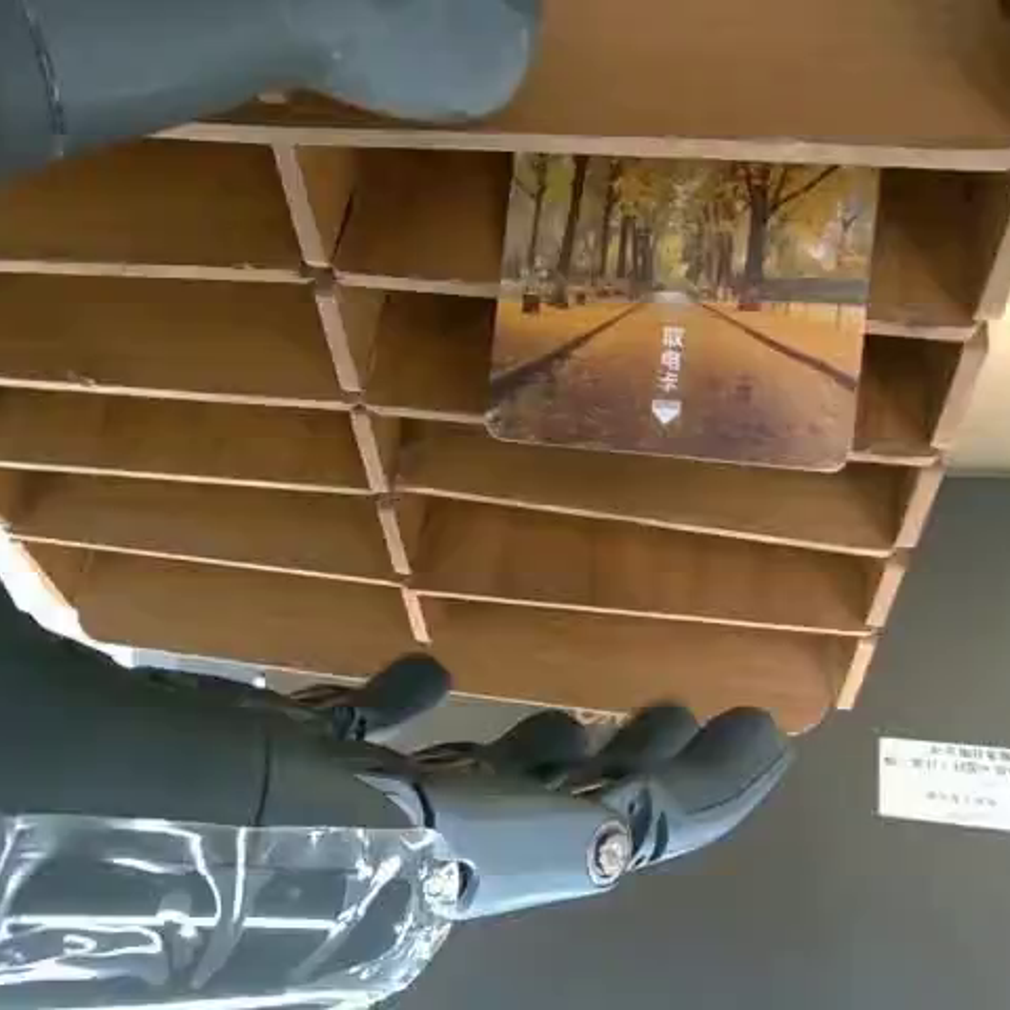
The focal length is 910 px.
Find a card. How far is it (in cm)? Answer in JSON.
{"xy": [684, 264], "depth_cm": 13.2}
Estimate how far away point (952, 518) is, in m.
0.38
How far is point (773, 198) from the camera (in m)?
0.13
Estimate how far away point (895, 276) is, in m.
0.13
